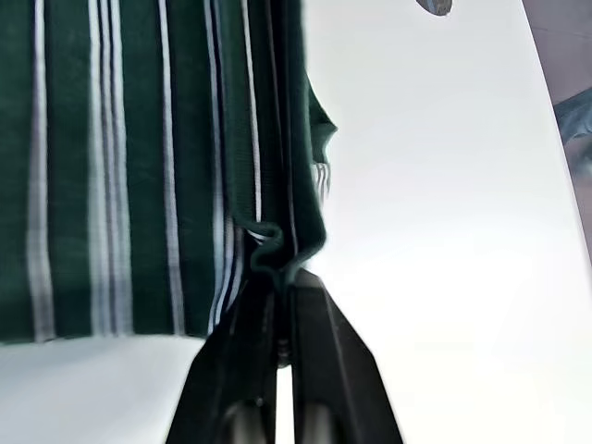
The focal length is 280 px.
(1) depth of the point at (75, 247)
In cm, please. Tell me briefly.
Solution: Depth: 11 cm.
(2) depth of the point at (89, 362)
In cm, please. Tell me briefly.
Solution: Depth: 11 cm.
(3) depth of the point at (17, 377)
In cm, please. Tell me briefly.
Solution: Depth: 11 cm.
(4) depth of the point at (163, 126)
In cm, please. Tell me briefly.
Solution: Depth: 12 cm.
